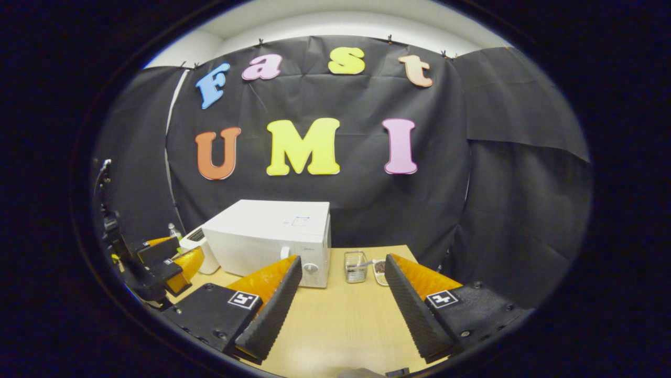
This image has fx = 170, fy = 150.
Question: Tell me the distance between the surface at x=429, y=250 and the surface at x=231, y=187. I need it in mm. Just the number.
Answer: 1232

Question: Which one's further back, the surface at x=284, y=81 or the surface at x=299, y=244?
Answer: surface at x=284, y=81

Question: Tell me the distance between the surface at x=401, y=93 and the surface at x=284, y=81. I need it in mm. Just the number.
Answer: 598

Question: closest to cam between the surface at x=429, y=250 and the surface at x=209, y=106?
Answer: surface at x=209, y=106

